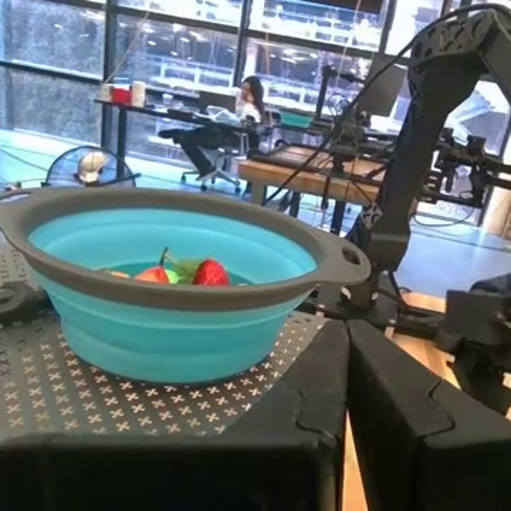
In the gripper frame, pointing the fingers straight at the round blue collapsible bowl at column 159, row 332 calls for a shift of 0.086 metres to the left and 0.058 metres down.
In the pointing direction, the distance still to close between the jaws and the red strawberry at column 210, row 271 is 0.196 metres.
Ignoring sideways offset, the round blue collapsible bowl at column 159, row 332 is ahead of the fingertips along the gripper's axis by 0.108 metres.
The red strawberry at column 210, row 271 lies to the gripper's left.
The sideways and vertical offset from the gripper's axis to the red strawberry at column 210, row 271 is 0.078 metres to the left and 0.060 metres down.
